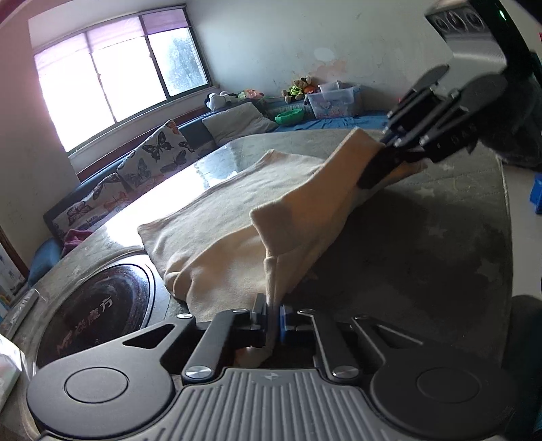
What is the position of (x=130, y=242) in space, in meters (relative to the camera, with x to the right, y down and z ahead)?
(-0.238, 0.006, 0.373)

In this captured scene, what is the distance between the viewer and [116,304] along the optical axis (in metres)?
0.253

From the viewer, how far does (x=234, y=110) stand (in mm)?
2125

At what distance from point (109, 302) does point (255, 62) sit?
2.832 meters

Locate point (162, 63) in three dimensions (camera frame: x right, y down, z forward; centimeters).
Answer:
(-134.8, -211.6, 229.3)

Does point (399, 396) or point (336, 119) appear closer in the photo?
point (399, 396)

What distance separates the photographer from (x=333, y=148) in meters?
0.432

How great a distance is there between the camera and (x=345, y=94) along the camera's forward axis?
68.29 inches

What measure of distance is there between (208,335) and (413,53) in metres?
2.189

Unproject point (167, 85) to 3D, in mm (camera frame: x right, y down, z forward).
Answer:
(-1280, -1839, 2440)

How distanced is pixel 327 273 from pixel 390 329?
114 mm

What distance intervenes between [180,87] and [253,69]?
96.7cm

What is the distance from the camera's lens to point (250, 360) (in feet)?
0.463

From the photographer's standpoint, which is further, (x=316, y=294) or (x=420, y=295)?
(x=316, y=294)

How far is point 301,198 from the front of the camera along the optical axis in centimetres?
16.0

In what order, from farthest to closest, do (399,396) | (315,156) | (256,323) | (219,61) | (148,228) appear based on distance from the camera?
1. (219,61)
2. (315,156)
3. (148,228)
4. (256,323)
5. (399,396)

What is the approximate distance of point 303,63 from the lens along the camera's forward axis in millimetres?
1968

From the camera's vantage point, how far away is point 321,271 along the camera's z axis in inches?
7.97

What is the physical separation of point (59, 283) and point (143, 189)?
148.9cm

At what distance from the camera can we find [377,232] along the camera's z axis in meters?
0.220

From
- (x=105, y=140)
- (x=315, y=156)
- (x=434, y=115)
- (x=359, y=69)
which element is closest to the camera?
(x=434, y=115)

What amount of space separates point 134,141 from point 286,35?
1770mm
